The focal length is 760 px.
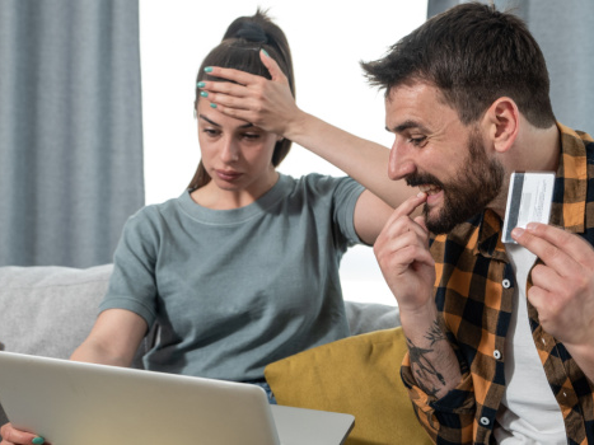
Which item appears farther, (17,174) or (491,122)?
(17,174)

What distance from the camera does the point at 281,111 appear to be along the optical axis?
1383mm

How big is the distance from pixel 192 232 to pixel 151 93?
113 centimetres

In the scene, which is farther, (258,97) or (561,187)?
(258,97)

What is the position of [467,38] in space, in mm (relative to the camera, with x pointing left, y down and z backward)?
(-255, -275, -1128)

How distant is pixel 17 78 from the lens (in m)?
2.51

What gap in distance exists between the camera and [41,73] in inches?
99.5

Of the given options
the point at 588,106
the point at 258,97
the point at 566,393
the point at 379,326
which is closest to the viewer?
the point at 566,393

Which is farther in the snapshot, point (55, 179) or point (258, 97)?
point (55, 179)

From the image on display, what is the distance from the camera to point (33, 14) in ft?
8.35

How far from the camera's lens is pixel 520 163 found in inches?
44.8

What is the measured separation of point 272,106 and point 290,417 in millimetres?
566

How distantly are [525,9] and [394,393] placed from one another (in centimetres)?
132

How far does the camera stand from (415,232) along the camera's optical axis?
112 centimetres

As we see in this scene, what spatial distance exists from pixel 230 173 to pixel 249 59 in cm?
23

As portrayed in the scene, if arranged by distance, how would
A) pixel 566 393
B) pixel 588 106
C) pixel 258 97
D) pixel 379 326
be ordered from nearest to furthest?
pixel 566 393 < pixel 258 97 < pixel 379 326 < pixel 588 106

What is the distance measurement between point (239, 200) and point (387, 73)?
0.53m

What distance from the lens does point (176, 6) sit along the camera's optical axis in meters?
2.57

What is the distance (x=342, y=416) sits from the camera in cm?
110

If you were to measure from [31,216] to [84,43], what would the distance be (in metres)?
0.61

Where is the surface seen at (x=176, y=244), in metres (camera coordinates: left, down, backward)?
(0.25, 0.05, -1.57)

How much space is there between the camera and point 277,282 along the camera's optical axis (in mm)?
1495

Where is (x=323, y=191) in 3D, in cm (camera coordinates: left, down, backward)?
(-6, -7, -159)
